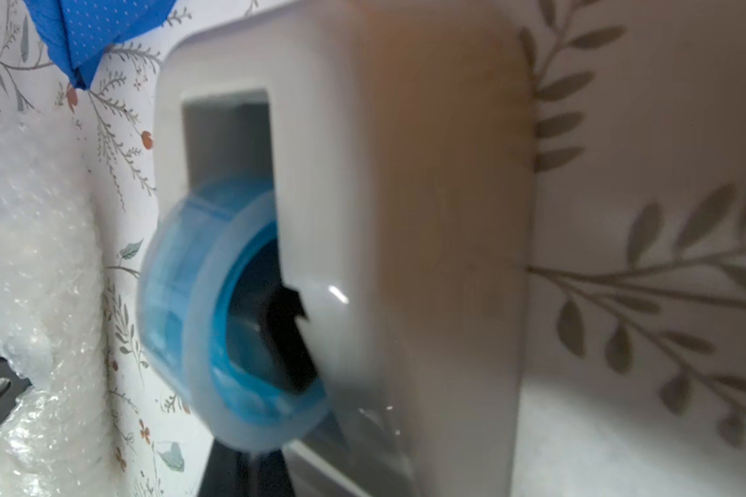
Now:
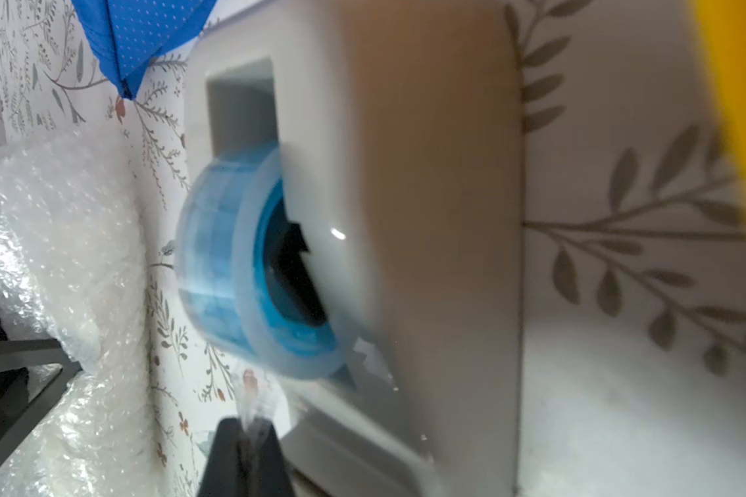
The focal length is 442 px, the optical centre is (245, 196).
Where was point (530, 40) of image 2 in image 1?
[548, 71]
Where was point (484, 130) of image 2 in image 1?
[499, 174]
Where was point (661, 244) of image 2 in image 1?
[681, 305]
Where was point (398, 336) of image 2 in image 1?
[408, 416]
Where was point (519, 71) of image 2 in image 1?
[534, 105]
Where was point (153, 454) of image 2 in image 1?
[111, 460]
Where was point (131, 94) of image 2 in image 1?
[85, 84]
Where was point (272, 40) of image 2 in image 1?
[268, 68]
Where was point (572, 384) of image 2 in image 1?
[572, 437]
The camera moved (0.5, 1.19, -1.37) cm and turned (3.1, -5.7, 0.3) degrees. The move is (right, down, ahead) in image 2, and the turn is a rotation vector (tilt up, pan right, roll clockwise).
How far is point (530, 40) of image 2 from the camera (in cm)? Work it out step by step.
Match in image 1: (548, 71)
Lens distortion: small, but non-square pixels can throw off triangulation
Depth by eye ≈ 8.8 cm
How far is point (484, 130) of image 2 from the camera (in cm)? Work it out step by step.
Match in image 1: (499, 174)
Lens distortion: small
Corrected for the turn = (499, 174) rotated by (-3.1, 5.7, -0.3) degrees = (561, 196)
Disparity in x = 561 - 484 = 77 px
Pixels from centre = 561 - 245 = 316 px
Depth = (focal length × move right - pixels from centre × move ahead) / disparity = (442 × 0.5 - 316 × (-1.37)) / 77 = (221 - (-432.92)) / 77 = 653.92 / 77 = 8.5 cm
